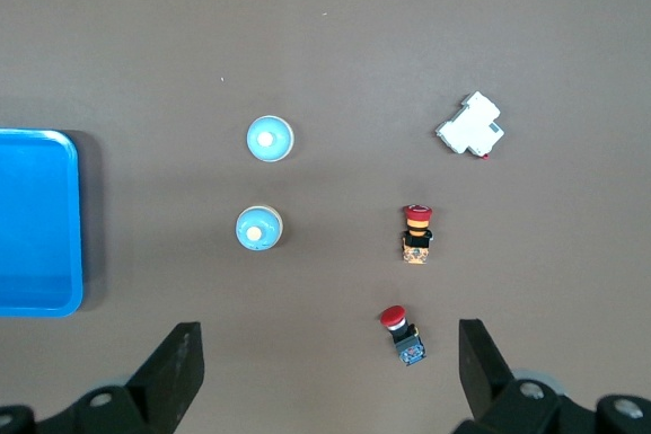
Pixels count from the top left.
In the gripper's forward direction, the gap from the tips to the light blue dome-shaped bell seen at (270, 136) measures 16.3 in.
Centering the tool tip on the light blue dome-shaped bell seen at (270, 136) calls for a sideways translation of 4.0 in left.
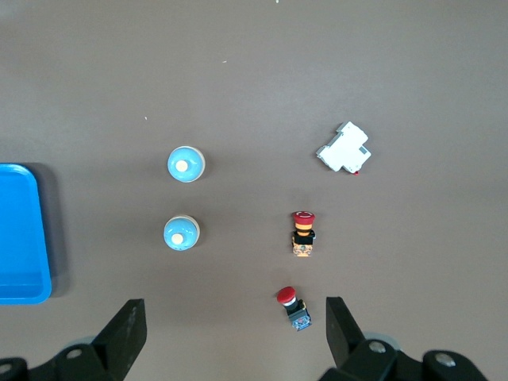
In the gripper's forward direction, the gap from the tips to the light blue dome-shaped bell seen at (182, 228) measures 14.6 in.
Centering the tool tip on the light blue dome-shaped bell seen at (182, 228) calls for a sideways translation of 4.5 in left.
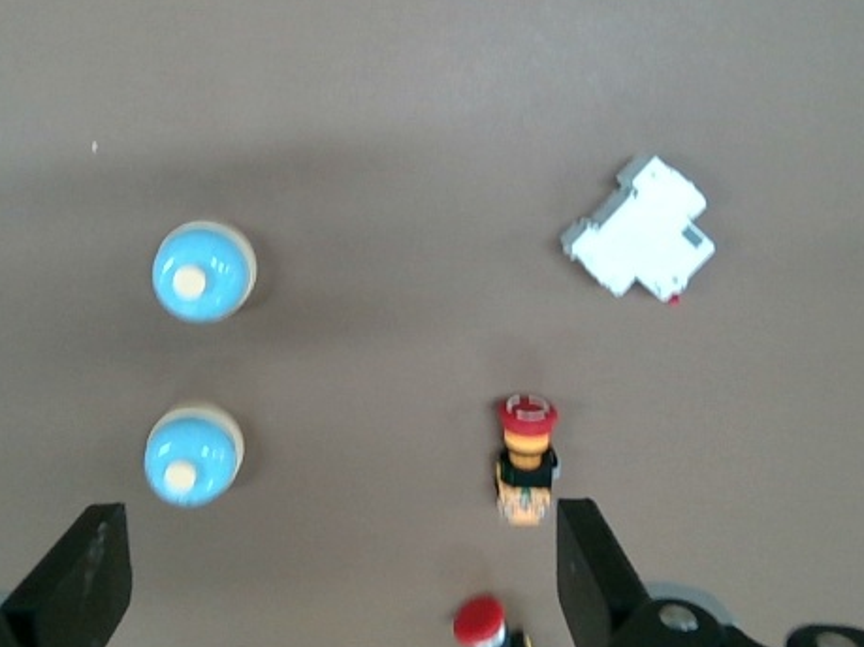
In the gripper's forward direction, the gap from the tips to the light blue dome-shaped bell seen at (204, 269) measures 10.8 in.
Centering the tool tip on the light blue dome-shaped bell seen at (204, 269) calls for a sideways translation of 3.8 in left.
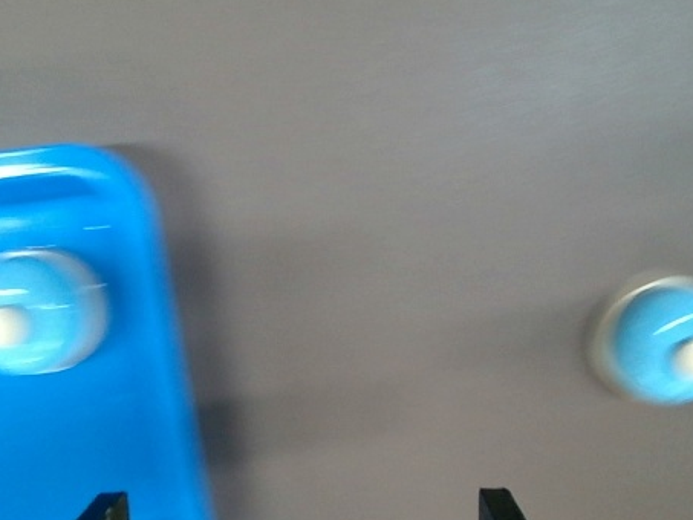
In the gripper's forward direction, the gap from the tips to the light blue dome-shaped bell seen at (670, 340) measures 4.3 in.
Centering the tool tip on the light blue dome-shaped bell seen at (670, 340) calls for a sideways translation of 6.4 in right.
